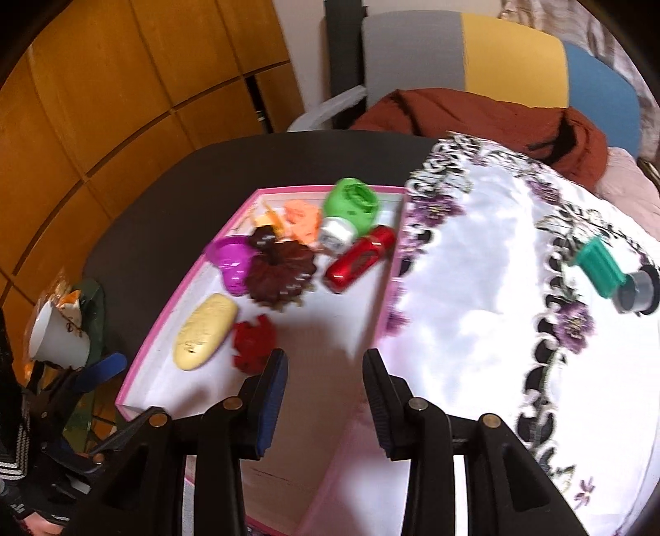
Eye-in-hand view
**Is the spot at (138, 344) nearer the camera than the yellow oval case, or is it the reverse?**
yellow oval case

**Checking: how far is the spot at (519, 296) from my camera right now (cm)?**
17.1

**Locate a floral cloth with one point.**
(474, 268)

